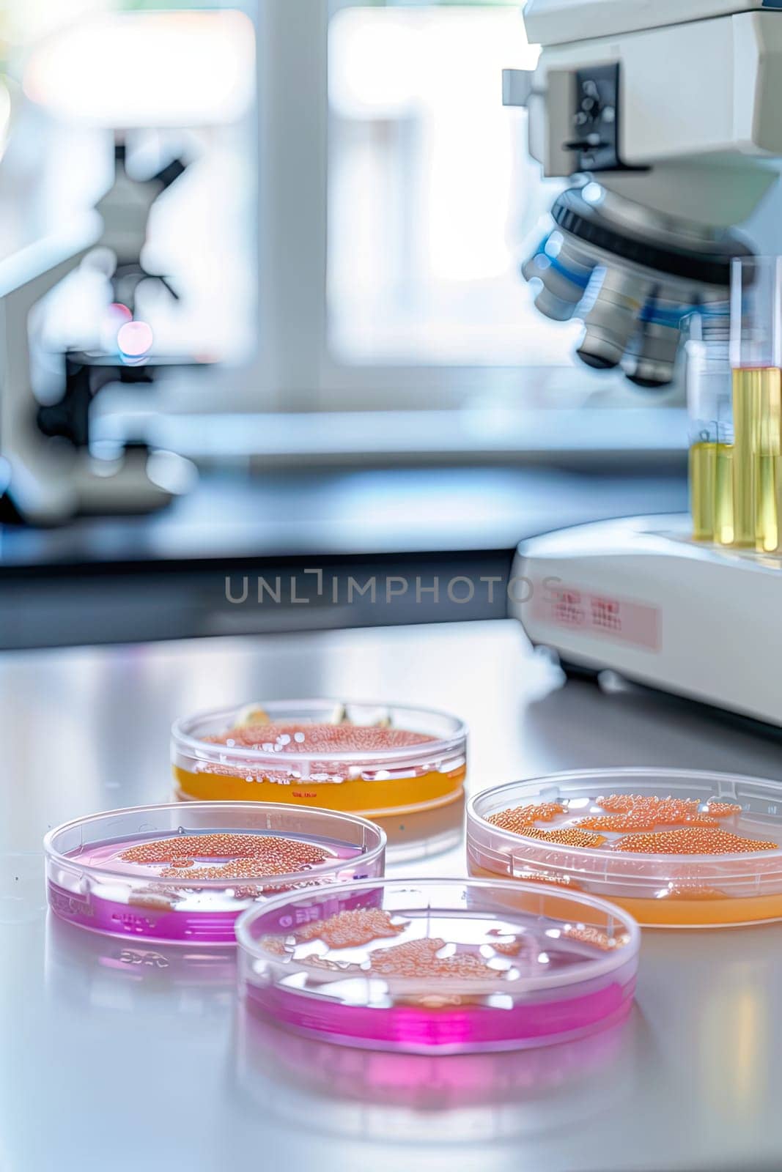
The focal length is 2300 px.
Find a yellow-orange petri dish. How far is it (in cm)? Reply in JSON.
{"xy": [322, 756], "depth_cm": 67.5}
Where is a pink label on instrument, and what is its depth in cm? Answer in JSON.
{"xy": [596, 613], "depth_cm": 82.8}
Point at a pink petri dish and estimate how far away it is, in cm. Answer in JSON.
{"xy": [437, 964], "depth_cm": 54.6}
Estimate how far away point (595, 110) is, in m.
0.792
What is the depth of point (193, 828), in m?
0.637
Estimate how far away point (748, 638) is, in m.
0.743
